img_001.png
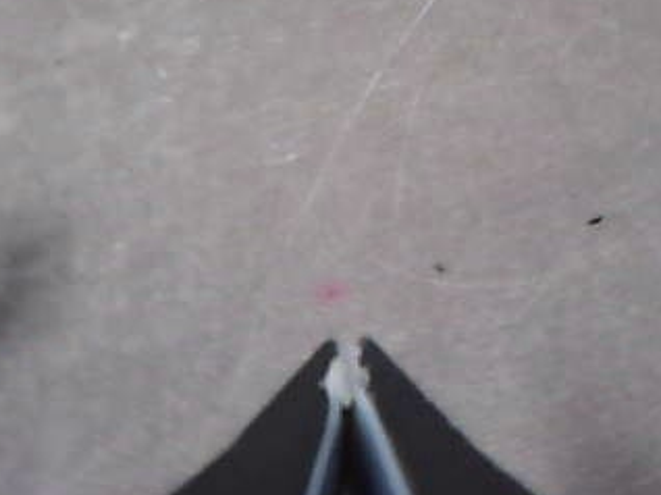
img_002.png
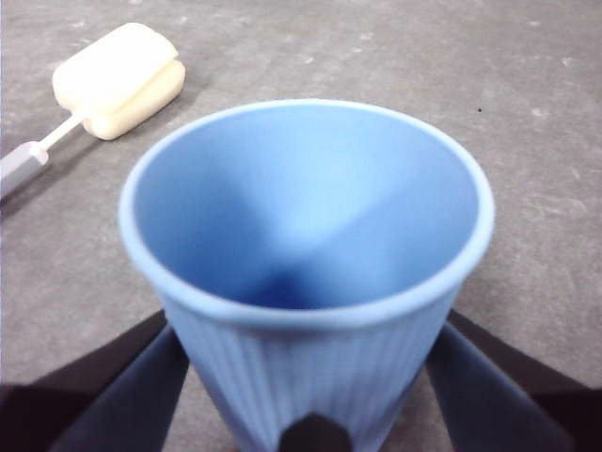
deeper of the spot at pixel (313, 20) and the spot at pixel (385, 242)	spot at pixel (313, 20)
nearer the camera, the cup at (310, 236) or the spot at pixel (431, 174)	spot at pixel (431, 174)
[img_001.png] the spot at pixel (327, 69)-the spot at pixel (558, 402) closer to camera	spot at pixel (558, 402)
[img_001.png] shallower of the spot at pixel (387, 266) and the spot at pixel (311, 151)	spot at pixel (387, 266)
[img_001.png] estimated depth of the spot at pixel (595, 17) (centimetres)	38.2
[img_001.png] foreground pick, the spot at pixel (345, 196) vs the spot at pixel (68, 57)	spot at pixel (345, 196)
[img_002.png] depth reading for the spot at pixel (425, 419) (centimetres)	16.3
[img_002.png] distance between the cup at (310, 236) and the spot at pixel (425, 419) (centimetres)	8.8
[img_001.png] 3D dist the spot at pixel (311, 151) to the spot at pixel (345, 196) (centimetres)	3.6
